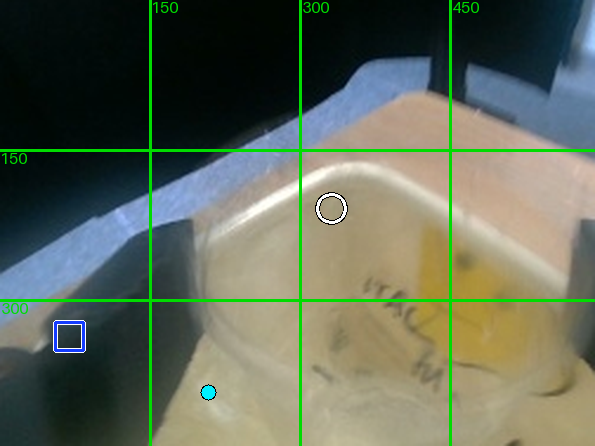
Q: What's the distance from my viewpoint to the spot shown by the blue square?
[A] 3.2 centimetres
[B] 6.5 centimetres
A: [B] 6.5 centimetres
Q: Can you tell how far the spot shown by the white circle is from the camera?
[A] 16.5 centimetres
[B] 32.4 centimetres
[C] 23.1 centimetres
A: [C] 23.1 centimetres
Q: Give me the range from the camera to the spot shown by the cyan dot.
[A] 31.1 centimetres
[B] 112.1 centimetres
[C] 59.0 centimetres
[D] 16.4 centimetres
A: [A] 31.1 centimetres
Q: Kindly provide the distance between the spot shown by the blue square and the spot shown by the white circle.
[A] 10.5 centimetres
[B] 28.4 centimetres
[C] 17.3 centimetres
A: [C] 17.3 centimetres
